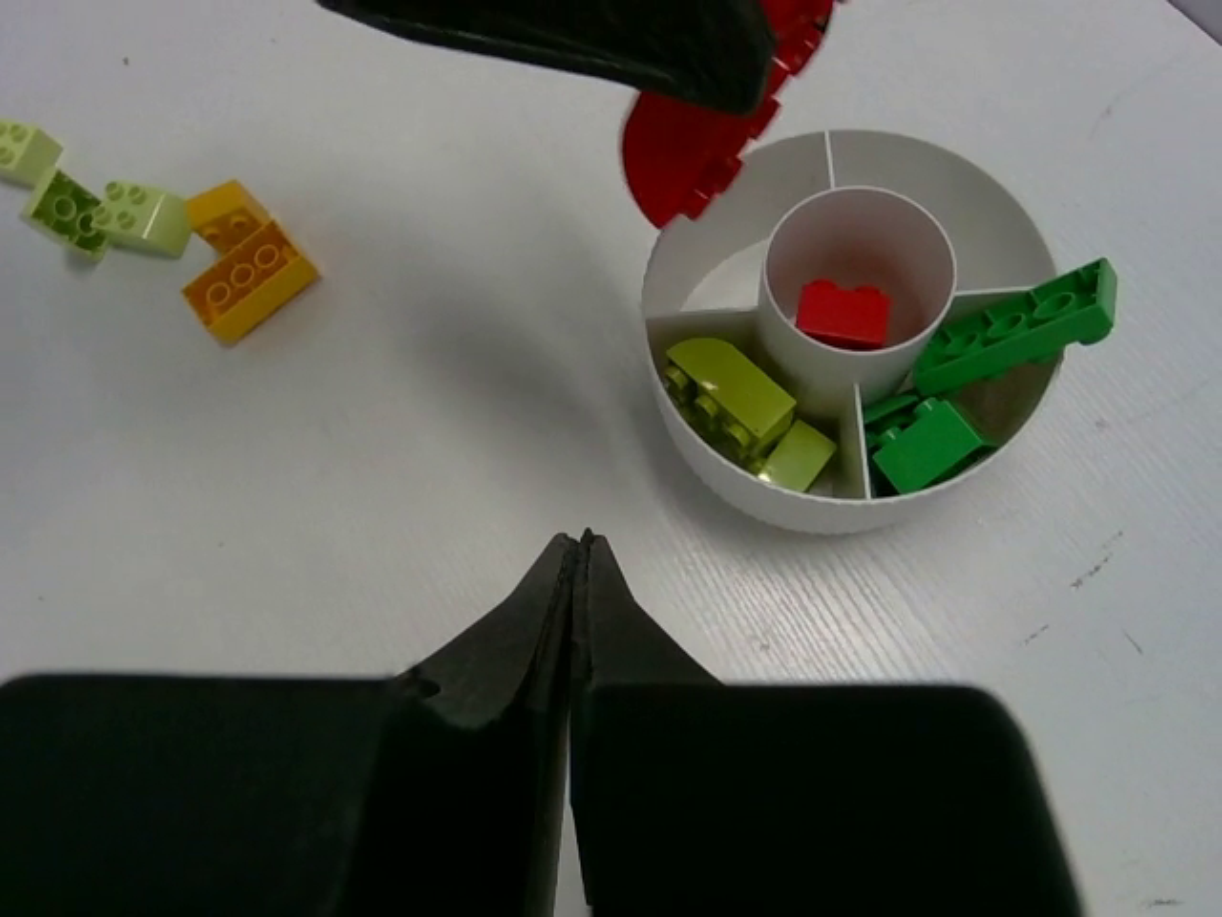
(1) Grasp planning: width of the central cup, in inches?
Solution: 2.4
